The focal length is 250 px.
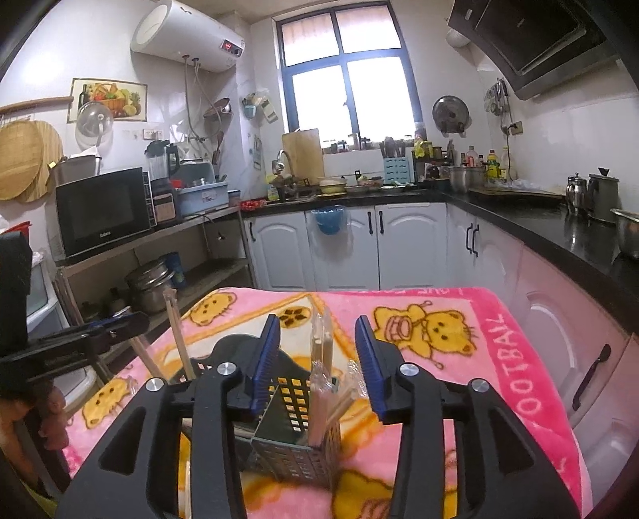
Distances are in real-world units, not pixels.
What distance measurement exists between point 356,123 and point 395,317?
177.2cm

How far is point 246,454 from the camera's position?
19.1cm

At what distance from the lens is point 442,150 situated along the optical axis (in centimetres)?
149.2

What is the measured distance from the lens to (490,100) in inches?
43.90

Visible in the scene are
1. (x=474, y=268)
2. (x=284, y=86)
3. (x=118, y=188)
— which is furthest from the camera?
(x=284, y=86)

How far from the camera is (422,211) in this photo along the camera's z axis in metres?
1.227

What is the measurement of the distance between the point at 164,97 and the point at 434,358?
6.354ft

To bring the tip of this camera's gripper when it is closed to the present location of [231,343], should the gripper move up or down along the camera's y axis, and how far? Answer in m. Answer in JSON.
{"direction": "down", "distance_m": 0.042}

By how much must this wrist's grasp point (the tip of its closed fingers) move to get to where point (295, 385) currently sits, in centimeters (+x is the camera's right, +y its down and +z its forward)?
(-2.2, 8.6, 9.2)

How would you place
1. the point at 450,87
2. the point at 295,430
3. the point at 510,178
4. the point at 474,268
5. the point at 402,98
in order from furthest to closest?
the point at 402,98 > the point at 450,87 > the point at 510,178 > the point at 474,268 > the point at 295,430

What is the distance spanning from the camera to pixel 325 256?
4.888ft

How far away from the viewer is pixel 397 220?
1286 mm

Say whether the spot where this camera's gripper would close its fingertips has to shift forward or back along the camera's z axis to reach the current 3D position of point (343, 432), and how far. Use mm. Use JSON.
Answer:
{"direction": "forward", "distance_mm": 122}

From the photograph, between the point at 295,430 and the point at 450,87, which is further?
the point at 450,87

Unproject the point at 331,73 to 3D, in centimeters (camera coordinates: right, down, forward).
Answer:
(12.5, -162.9, 165.9)

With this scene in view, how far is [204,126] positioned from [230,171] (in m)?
0.437

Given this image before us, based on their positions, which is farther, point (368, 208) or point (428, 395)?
point (368, 208)

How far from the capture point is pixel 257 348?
0.292 feet

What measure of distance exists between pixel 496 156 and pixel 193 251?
2186 mm

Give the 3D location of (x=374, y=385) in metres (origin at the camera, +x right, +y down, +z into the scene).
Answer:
(0.019, 0.042, 0.074)

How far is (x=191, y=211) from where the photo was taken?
117.7 cm

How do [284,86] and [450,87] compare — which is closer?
[450,87]

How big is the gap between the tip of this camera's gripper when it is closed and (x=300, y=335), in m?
0.363

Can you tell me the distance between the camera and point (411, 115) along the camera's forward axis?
1.599 meters

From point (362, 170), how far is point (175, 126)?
1420 millimetres

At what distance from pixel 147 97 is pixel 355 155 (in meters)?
1.586

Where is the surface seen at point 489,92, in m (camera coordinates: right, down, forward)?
(1.230, -1.216, 1.096)
